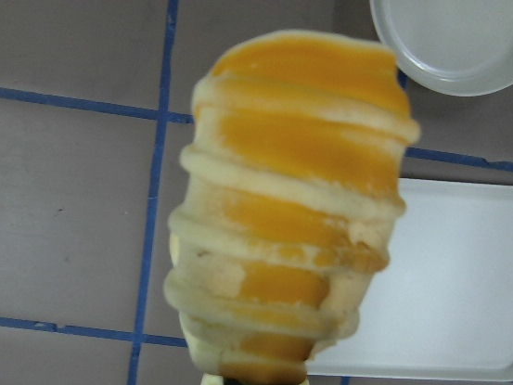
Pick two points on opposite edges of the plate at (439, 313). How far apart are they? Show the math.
Actual span ≈ 22.5 cm
Edges: (413, 378), (419, 180)
Span in the image = √((419 − 413)² + (378 − 180)²) = 198 px
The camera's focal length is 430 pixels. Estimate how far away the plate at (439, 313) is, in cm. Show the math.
Distance from the camera = focal length × actual span / span in the image = 430 × 22.5 / 198 = 48.9 cm
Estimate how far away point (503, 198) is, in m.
0.46
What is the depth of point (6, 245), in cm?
45.2
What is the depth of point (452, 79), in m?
0.43
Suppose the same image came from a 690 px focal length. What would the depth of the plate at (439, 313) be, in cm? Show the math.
Distance from the camera = focal length × actual span / span in the image = 690 × 22.5 / 198 = 78.4 cm
